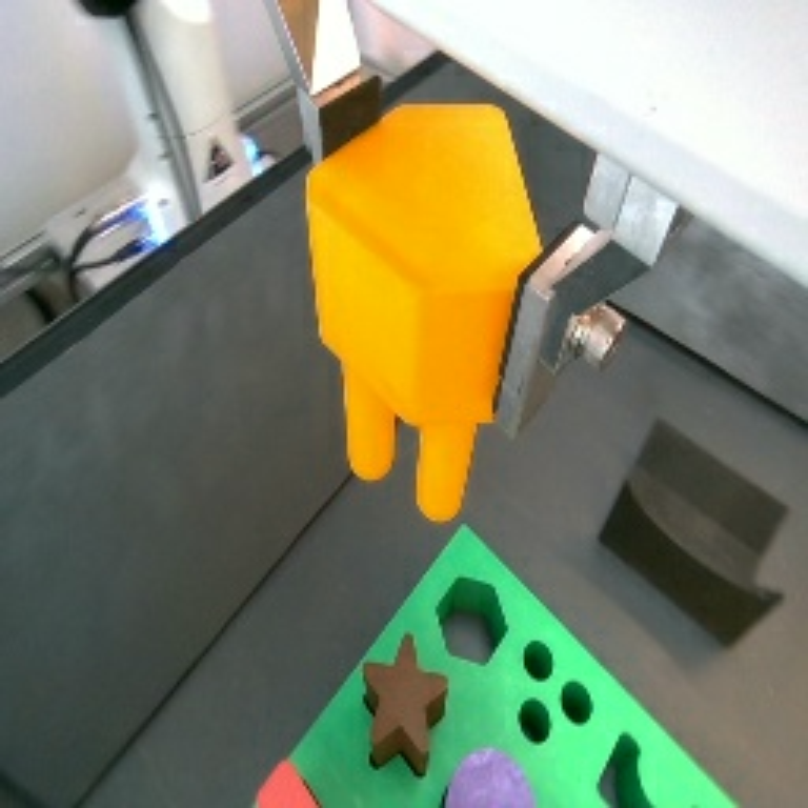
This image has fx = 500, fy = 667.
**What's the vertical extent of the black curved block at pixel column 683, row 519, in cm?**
6.4 centimeters

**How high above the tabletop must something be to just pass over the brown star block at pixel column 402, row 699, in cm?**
10.1 centimeters

